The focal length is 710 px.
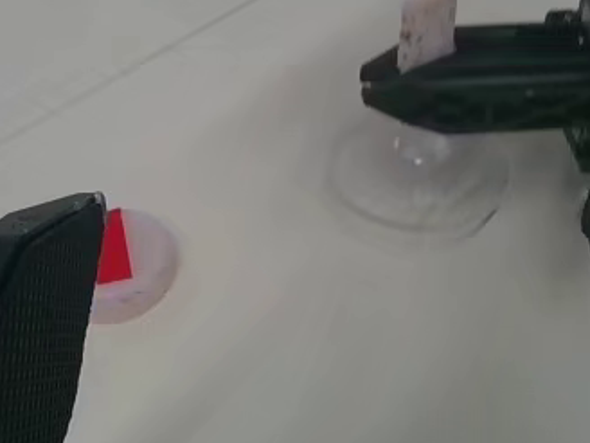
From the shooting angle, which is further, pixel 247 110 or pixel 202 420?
pixel 247 110

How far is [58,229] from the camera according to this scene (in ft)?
0.280

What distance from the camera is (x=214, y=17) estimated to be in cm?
35.5

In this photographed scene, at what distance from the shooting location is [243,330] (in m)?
0.229

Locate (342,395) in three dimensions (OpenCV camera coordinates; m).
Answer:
(0.014, 0.051, 0.215)

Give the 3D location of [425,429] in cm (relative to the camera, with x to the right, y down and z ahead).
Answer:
(3.7, 5.8, 20.7)

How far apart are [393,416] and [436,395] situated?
0.050 ft

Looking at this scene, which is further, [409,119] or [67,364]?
[409,119]

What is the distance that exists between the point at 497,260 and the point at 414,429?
0.226ft

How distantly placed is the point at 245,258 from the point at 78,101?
0.387 feet

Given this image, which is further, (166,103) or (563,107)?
(166,103)

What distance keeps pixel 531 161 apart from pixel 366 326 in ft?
0.326

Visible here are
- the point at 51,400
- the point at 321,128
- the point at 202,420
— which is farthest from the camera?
the point at 321,128

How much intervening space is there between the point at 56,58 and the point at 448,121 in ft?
0.635

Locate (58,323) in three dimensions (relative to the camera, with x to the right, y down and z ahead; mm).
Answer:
(-28, 12, 84)

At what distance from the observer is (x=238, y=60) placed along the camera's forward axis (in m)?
0.328

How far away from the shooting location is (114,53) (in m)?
0.333

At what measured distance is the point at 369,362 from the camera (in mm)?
222

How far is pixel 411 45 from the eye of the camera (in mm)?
229

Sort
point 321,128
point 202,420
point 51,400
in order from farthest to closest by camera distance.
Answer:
point 321,128, point 202,420, point 51,400

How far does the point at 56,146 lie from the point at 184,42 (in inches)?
3.44

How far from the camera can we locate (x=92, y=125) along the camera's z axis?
0.297 metres

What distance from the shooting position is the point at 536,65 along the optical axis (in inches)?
8.80
